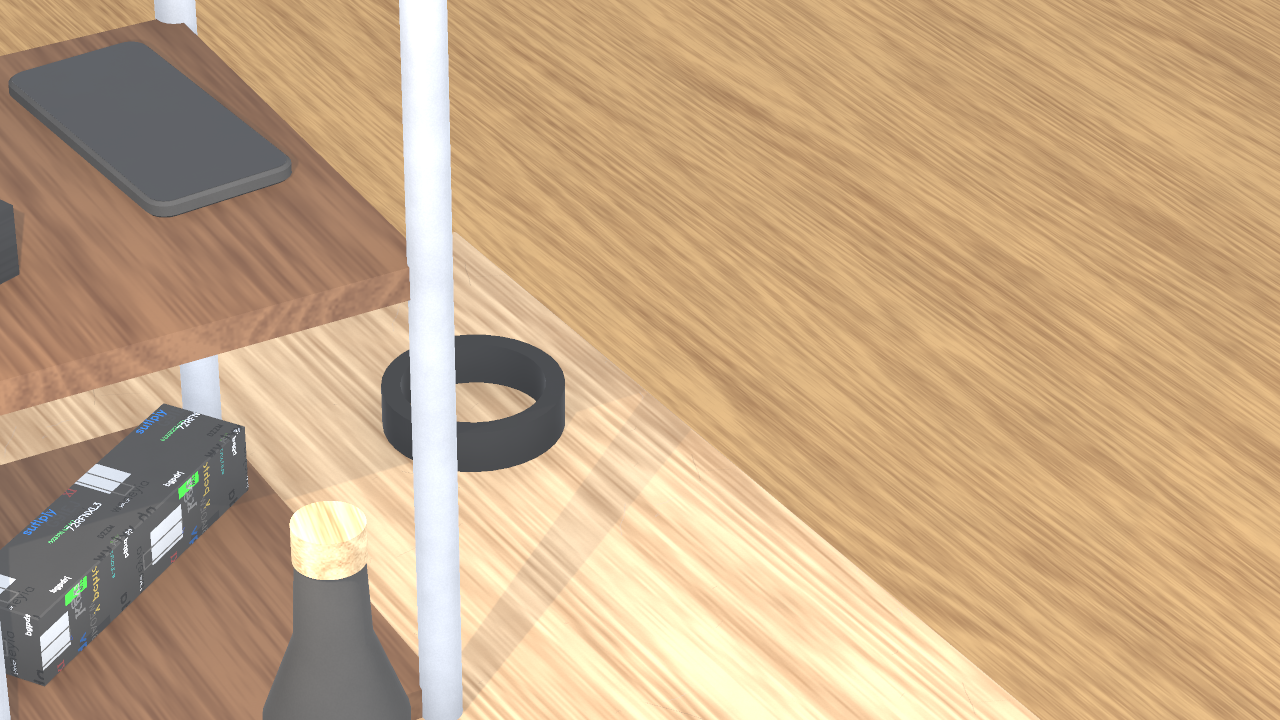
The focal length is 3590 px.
Input: How far away does the box near (114,536) sit from the point where this was shot?
Output: roughly 170 cm
Input: How far is the box near (114,536) away from the spot at (347,175)?
Output: roughly 179 cm
Input: Looking at this photo, would you say the phone near (149,129) is nearer to the camera than the spot at (453,22)? Answer yes or no.
Output: yes
Input: What distance separates the spot at (81,407) from the camera?
Output: roughly 190 cm
Input: Is the spot at (119,337) nearer the camera than the spot at (769,108), or is it the reverse?
Output: the spot at (119,337)
Input: What distance separates the spot at (347,175) from the camera?
Output: roughly 346 cm
Input: distance camera the spot at (416,338)
Output: roughly 156 cm
Input: Distance of the spot at (32,311) from the lens?
Output: roughly 151 cm
